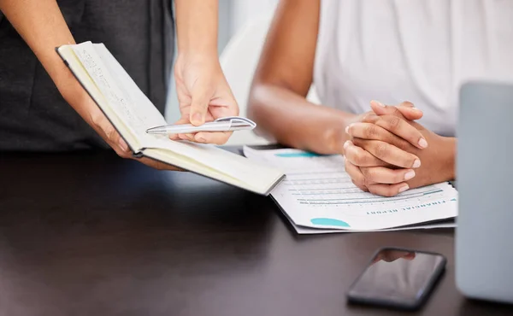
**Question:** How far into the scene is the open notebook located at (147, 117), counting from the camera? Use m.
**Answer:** I'd estimate 1.21 meters.

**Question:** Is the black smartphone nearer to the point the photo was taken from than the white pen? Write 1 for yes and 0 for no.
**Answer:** 1

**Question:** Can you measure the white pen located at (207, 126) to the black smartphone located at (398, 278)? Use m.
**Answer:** Approximately 0.35 meters.

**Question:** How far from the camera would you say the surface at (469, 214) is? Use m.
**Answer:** Roughly 0.87 meters.

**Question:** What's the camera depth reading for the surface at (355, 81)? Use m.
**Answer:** The depth is 1.65 meters.

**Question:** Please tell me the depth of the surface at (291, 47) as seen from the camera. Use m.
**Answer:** Maybe 1.69 meters.

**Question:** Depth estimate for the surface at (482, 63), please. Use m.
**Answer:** Around 1.54 meters.

